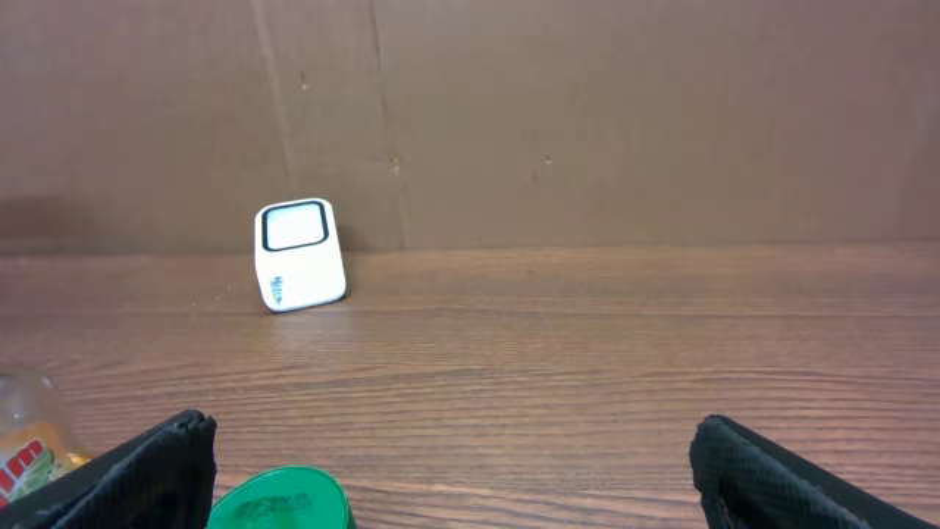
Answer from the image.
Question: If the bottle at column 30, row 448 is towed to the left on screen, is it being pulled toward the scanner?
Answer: no

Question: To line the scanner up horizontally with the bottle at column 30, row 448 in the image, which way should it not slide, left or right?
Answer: right

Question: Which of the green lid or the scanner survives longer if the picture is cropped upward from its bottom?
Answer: the scanner

